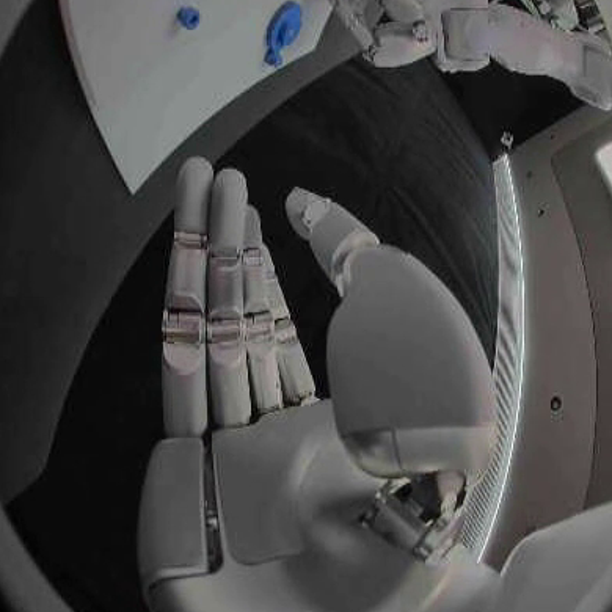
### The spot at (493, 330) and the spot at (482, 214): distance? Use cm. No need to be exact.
About 67 cm.

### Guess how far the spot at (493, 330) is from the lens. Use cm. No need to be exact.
About 110 cm.

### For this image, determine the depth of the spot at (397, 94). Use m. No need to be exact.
About 0.88 m.

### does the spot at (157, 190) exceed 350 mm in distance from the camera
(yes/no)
No.

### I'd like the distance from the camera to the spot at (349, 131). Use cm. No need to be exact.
About 74 cm.

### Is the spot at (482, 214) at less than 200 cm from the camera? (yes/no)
Yes.

